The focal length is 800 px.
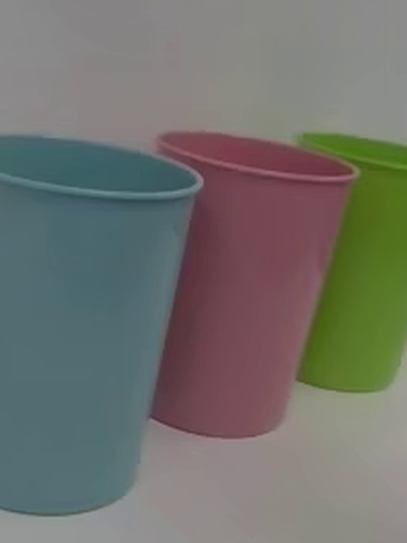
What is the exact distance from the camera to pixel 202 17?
72.9 cm

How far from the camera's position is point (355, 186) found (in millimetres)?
732

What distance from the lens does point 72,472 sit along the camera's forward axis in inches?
20.10

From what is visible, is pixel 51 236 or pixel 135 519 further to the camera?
pixel 135 519

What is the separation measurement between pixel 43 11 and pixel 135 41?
0.091 m

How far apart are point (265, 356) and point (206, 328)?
0.056m

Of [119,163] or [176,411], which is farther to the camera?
[176,411]

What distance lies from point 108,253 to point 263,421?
10.88 inches

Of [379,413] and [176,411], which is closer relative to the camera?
[176,411]

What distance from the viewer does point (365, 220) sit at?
2.418 ft

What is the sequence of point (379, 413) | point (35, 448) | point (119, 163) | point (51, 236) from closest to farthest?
1. point (51, 236)
2. point (35, 448)
3. point (119, 163)
4. point (379, 413)

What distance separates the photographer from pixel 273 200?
1.974 ft

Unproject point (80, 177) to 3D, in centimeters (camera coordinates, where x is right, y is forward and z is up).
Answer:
(-9.1, 59.3, 6.8)

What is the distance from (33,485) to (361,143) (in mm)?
542

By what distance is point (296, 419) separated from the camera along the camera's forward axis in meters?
0.725

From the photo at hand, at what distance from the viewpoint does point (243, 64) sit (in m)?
0.778

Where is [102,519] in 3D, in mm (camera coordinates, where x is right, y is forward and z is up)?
(-67, 524, -168)

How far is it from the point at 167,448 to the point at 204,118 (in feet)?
1.032

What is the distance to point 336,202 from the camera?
0.631m

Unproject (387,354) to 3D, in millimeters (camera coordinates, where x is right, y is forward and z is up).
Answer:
(177, 797, -83)

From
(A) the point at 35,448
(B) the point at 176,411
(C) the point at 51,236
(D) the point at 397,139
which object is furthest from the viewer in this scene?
(D) the point at 397,139

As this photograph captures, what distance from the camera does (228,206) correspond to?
60.3 centimetres

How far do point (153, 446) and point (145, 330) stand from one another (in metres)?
0.160
